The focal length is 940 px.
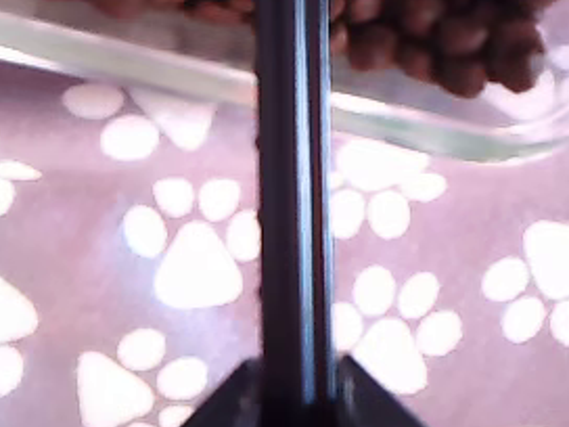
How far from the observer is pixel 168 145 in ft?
0.63

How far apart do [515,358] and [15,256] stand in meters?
0.12

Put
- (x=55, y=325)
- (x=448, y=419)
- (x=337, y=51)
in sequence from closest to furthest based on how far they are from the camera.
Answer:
(x=337, y=51) < (x=55, y=325) < (x=448, y=419)

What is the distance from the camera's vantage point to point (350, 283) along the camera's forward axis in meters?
0.22

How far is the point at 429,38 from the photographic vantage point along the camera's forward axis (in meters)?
0.17

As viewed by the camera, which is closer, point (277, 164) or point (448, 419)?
point (277, 164)

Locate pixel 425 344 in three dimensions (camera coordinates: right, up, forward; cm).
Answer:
(3.4, -3.1, 22.7)

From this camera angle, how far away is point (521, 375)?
9.17 inches

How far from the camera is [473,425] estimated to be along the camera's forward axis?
234 millimetres

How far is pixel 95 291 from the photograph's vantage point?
0.695ft

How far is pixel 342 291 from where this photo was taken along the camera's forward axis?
220 mm

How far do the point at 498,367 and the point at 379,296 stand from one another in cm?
3.6

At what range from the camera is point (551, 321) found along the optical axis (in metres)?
0.23

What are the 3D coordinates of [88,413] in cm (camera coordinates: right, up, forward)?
(-4.5, -4.6, 21.9)

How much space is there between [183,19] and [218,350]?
8.8 cm

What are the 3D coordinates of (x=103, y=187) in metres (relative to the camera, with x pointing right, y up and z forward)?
(-0.040, 0.006, 0.206)

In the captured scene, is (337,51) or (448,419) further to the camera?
(448,419)

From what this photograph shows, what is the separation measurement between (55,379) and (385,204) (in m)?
0.09

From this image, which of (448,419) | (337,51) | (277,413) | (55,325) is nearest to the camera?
(277,413)

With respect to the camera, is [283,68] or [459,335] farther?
[459,335]

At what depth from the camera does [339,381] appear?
4.73 inches

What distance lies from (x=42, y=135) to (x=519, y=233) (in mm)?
111

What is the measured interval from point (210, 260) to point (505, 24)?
0.281 feet
